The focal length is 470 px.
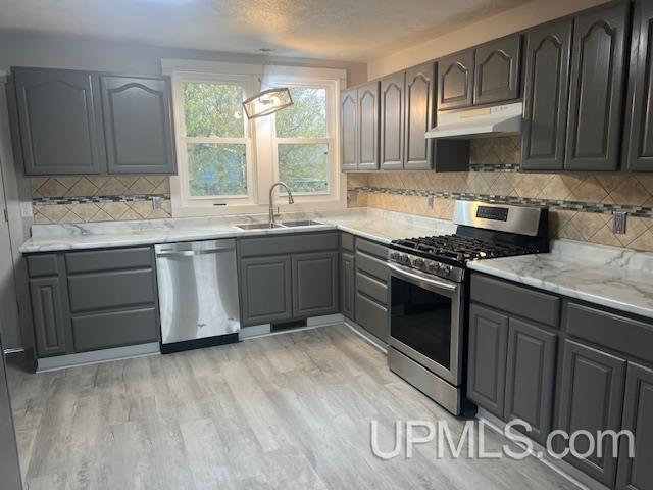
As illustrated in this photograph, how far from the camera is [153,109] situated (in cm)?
368

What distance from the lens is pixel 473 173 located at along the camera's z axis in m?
3.46

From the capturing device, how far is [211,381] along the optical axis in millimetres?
3236

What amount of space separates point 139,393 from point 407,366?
1.76m

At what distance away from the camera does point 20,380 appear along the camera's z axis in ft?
10.8

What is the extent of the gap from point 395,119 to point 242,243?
1563mm

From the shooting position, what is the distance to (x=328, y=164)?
478 cm

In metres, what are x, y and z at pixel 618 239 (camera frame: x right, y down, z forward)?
(1.54, -0.03, 2.49)

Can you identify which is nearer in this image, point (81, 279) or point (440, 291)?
point (440, 291)

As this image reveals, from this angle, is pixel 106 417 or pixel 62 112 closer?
pixel 106 417

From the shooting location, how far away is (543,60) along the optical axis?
244cm

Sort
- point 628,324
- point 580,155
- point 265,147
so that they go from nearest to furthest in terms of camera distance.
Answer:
point 628,324
point 580,155
point 265,147

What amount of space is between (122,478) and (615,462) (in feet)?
7.14

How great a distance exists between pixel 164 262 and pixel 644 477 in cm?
313

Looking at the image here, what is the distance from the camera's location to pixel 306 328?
13.9 feet

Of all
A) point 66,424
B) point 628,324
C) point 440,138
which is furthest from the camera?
point 440,138

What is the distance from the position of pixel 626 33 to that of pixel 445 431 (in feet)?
6.93

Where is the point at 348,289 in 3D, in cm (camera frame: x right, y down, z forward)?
(19, 38, 409)

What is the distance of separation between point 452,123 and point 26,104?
296cm

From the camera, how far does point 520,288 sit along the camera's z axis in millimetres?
2281

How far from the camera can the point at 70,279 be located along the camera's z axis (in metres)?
3.38

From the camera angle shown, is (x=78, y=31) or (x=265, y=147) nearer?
(x=78, y=31)

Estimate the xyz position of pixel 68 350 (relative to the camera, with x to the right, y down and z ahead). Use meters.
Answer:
(-1.87, 0.77, 3.45)
